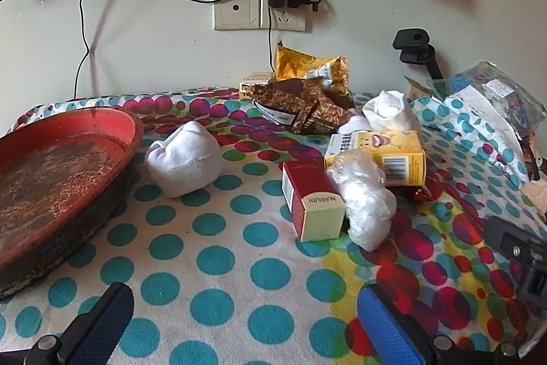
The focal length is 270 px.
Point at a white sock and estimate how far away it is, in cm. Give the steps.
Pixel: (186, 162)
Edges: (153, 179), (216, 142)
Span in pixels = √((216 - 153)² + (179 - 142)²) = 73 px
Physical span ≈ 5.9 cm
Depth = focal length · physical span / span in pixels = 270 · 5.9 / 73 = 21.8 cm
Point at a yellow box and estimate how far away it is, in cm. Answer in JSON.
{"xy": [398, 152], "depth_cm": 18.9}
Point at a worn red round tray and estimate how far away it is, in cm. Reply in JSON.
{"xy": [16, 210], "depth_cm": 20.7}
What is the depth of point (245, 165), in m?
0.26
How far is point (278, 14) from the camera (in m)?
0.40
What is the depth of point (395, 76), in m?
0.48
